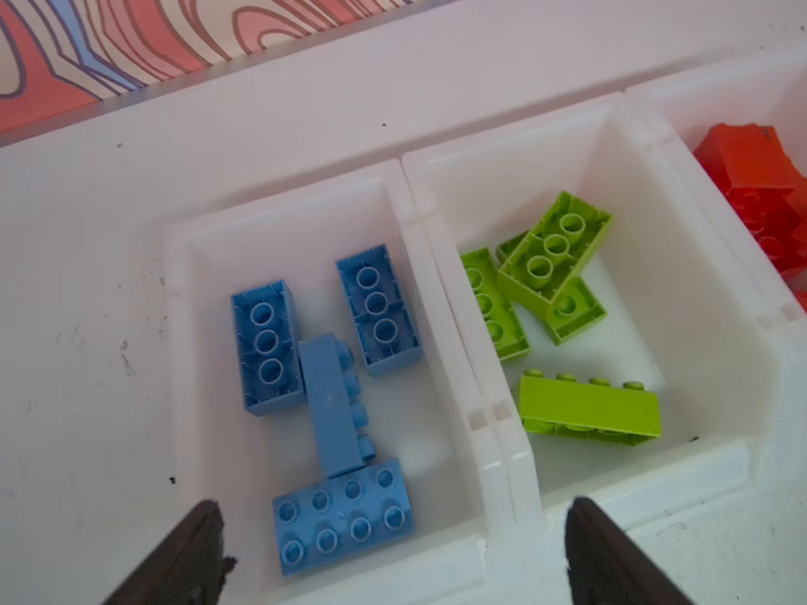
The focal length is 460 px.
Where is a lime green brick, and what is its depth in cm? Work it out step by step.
Position in the image: (557, 247)
Edges: (518, 302), (587, 203)
Size in pixels = √((587 - 518)² + (302 - 203)²) = 121 px
Real size ≈ 6.8 cm
Distance from the camera = focal length × real size / size in pixels = 460 × 6.8 / 121 = 25.9 cm
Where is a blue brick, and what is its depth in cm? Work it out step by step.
Position in the image: (352, 512)
Edges: (276, 537), (407, 495)
Size in pixels = √((407 - 276)² + (537 - 495)²) = 138 px
Real size ≈ 6.4 cm
Distance from the camera = focal length × real size / size in pixels = 460 × 6.4 / 138 = 21.3 cm
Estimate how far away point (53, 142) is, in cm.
36.7
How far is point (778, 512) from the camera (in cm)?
22.3
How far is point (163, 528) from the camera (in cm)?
24.0
